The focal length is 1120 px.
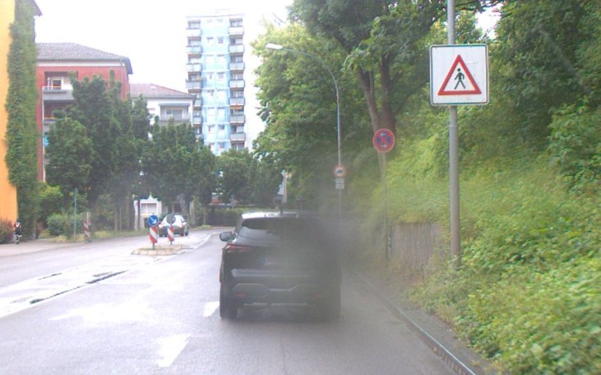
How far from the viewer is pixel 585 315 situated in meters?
7.73

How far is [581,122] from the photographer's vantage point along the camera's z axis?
16.6 meters

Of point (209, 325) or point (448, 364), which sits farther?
point (209, 325)

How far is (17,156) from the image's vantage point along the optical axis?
6891cm

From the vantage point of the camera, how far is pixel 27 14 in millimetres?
71299

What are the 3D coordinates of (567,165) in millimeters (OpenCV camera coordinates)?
(3857, -294, 16271)

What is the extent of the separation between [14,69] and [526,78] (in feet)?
176

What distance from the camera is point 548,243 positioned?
40.2ft

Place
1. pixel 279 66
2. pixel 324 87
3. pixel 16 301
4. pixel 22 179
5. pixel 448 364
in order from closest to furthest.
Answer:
pixel 448 364
pixel 16 301
pixel 324 87
pixel 22 179
pixel 279 66

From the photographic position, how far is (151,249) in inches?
1705

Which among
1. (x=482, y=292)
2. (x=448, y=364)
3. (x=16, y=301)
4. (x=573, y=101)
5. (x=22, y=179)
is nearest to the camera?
(x=448, y=364)

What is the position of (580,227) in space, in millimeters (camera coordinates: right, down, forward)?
(3138, 427, 12638)

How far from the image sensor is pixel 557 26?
1904cm

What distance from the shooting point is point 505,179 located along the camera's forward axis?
18.4 m

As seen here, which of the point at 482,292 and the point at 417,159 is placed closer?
the point at 482,292

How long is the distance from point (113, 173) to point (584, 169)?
6597 cm

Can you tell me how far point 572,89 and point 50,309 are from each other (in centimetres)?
970

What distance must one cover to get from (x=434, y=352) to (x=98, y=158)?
67292mm

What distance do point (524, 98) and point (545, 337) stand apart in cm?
1157

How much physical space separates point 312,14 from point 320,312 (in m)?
36.1

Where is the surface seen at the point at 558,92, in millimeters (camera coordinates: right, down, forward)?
(4365, -1527, 19131)

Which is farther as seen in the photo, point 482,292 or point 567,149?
point 567,149

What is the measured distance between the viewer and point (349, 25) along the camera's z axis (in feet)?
162
